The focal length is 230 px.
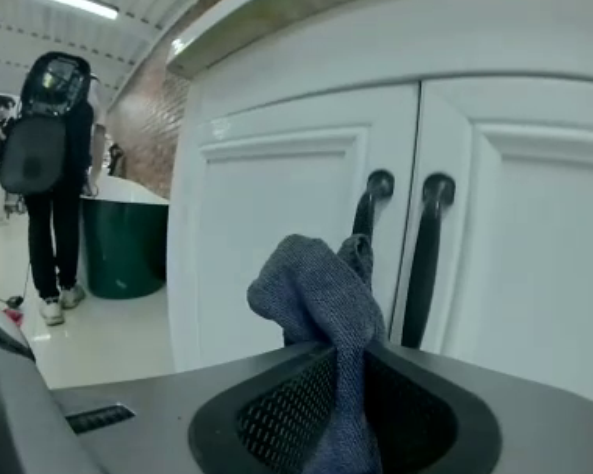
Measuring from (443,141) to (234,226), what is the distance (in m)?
0.209

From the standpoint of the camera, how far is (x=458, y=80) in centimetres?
10.3

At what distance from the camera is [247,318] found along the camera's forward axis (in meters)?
0.245

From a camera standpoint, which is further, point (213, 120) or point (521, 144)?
point (213, 120)

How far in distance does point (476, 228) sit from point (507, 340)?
6.8cm

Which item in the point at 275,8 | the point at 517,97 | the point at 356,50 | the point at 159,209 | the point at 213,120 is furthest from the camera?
the point at 159,209

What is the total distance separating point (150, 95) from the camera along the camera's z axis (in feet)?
7.423

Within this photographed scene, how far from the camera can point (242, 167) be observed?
9.51 inches

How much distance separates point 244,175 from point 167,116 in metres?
2.067

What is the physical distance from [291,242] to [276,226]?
3.54 inches

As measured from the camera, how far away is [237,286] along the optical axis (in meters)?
0.252

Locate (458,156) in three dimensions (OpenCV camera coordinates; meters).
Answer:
(0.090, -0.046, 0.108)

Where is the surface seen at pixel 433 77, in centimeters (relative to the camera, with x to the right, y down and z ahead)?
(8.2, -10.3, 11.3)

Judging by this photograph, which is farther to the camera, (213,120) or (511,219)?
(213,120)

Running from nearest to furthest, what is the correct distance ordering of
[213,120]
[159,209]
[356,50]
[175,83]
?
[356,50], [213,120], [159,209], [175,83]

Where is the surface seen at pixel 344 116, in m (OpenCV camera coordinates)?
(0.033, -0.090, 0.159)

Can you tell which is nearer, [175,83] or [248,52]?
[248,52]

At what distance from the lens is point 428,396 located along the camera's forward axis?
0.060 metres

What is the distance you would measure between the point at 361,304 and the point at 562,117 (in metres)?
0.149

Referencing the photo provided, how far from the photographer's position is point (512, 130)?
3.38 inches

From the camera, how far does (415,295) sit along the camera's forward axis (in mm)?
107

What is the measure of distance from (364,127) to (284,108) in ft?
0.281

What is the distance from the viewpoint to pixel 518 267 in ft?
0.295
